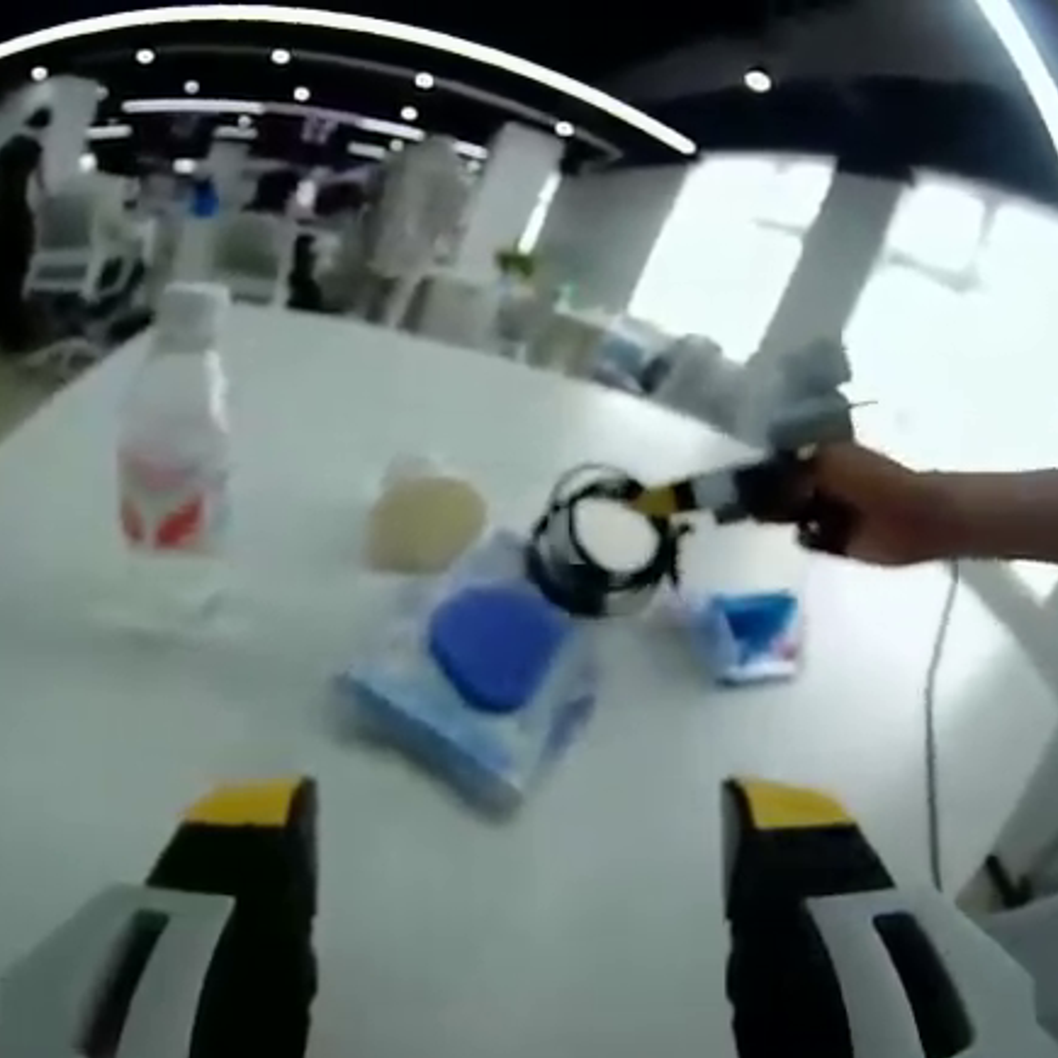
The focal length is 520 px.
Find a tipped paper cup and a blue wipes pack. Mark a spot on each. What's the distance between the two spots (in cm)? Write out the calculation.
Tipped paper cup: pixel (424, 511), depth ≈ 33.1 cm
Blue wipes pack: pixel (465, 670), depth ≈ 27.3 cm
Gap in the image plane ≈ 9.7 cm
Depth gap = 33.1 − 27.3 = 5.8 cm
Distance = √(gap in the image plane² + depth gap²) = √(9.7² + 5.8²) = 11.3 cm
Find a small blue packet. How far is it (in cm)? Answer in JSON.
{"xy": [757, 633], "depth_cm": 41.4}
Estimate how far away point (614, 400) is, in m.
1.125
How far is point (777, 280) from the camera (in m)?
2.721
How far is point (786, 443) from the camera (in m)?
0.299
